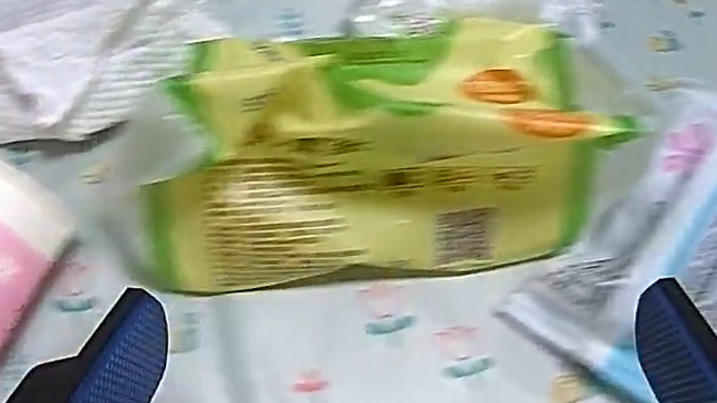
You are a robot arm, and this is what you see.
- The yellow-green wrapper is not as close as the blue-white pouch to which side edge of the photo, right or left?
= right
- After rotating the image a quarter turn to the right, would the blue-white pouch sit above or below the yellow-green wrapper?
= below
